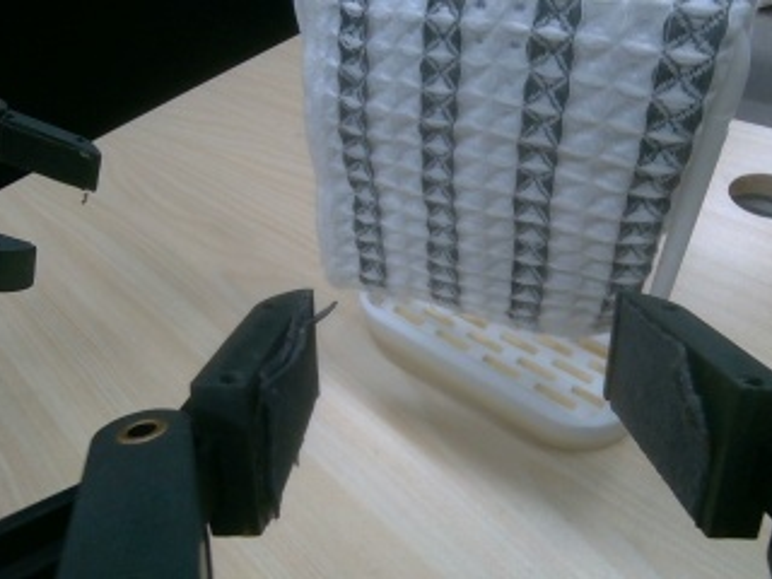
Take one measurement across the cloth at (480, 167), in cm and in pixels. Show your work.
Actual size ≈ 14.0 cm
Endpoints: (314, 167), (686, 167)
Size in the image = 686 - 314 = 372 px
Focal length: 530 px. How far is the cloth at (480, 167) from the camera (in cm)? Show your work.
Distance from the camera = focal length × actual size / size in the image = 530 × 14.0 / 372 = 19.9 cm
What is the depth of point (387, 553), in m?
0.235
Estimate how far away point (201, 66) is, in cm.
122.9
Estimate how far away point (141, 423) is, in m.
0.066
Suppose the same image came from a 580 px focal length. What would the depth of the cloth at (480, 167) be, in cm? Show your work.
Distance from the camera = focal length × actual size / size in the image = 580 × 14.0 / 372 = 21.8 cm
